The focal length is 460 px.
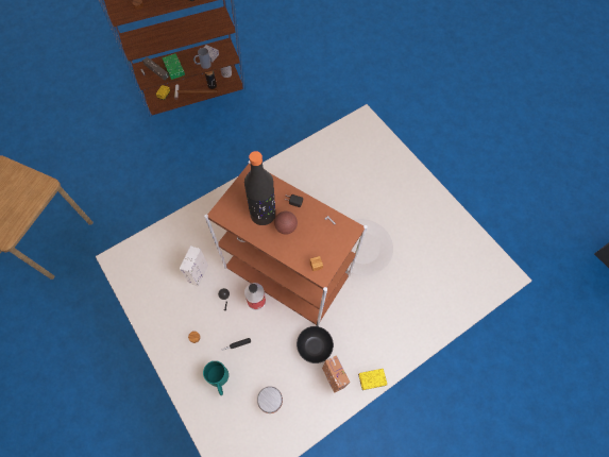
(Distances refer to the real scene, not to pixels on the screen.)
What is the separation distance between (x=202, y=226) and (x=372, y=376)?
85.7 centimetres

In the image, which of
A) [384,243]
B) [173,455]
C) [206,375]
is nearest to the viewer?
[206,375]

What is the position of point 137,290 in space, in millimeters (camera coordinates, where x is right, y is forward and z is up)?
(-627, 1703, -234)

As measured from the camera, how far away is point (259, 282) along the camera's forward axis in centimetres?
171.0

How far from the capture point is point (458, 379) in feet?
7.910

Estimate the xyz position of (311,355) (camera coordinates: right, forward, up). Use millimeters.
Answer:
(26, 1615, -448)

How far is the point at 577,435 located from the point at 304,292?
1795 millimetres

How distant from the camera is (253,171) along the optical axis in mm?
1117

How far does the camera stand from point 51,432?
2251 millimetres

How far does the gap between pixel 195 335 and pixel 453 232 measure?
3.505 ft

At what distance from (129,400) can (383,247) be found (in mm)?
1546

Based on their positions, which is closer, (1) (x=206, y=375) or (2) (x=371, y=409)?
(1) (x=206, y=375)

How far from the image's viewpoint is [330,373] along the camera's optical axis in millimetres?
1466

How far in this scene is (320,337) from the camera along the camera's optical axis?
1.640 meters

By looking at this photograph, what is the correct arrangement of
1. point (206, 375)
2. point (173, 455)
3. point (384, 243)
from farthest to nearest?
point (173, 455)
point (384, 243)
point (206, 375)

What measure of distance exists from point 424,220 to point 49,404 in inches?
81.32

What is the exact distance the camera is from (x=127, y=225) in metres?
2.737

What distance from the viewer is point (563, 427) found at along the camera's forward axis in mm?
2327

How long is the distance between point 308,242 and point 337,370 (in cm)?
43.2

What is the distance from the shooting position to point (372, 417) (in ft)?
7.621

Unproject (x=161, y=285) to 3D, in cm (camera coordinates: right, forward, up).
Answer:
(-54.2, 171.4, -21.5)
